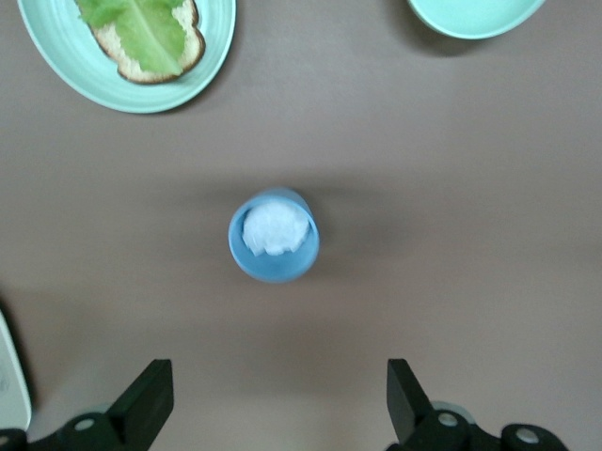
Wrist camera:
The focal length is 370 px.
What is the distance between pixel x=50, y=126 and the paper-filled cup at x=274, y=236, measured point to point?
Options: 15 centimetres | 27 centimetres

27 centimetres

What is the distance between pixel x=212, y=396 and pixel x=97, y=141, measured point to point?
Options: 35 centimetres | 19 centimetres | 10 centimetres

35 centimetres

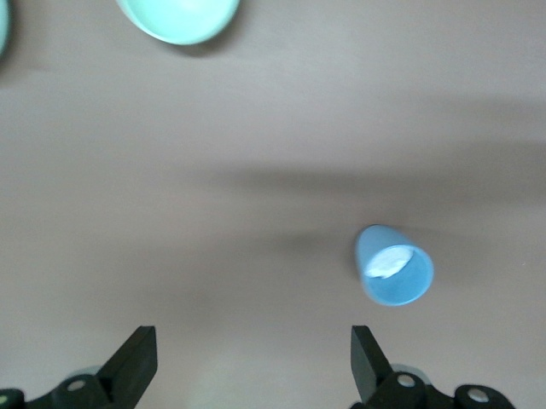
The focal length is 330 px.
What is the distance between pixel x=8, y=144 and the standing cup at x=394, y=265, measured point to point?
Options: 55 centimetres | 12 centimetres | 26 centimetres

55 centimetres

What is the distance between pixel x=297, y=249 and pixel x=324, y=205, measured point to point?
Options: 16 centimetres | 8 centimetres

8 centimetres

